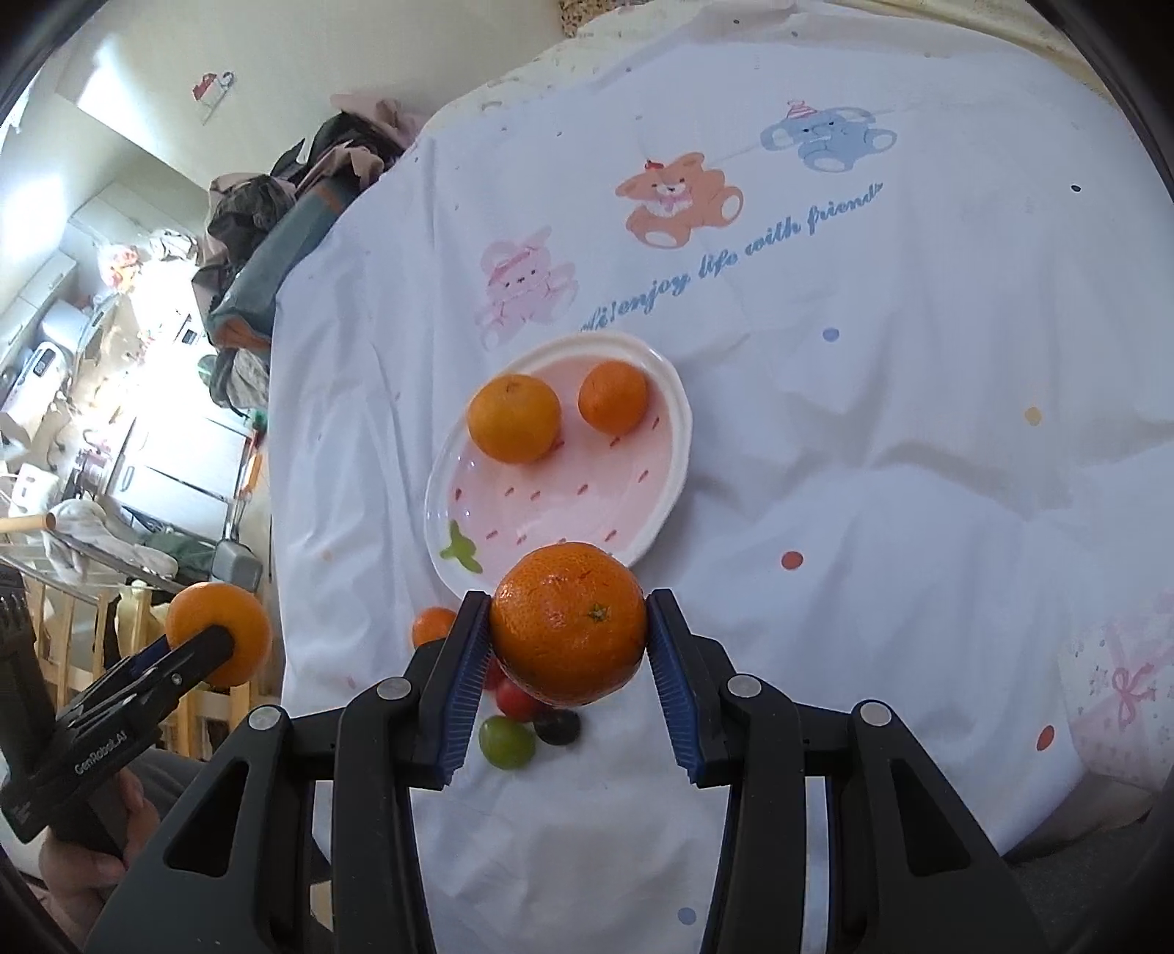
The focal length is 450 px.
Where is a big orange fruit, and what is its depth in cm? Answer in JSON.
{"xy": [569, 624], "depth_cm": 10.0}
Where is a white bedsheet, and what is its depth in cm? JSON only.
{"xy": [931, 392], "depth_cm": 17.5}
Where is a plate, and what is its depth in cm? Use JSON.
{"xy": [605, 492], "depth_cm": 27.7}
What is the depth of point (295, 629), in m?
0.370
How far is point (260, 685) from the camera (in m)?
1.181
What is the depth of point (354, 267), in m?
0.578
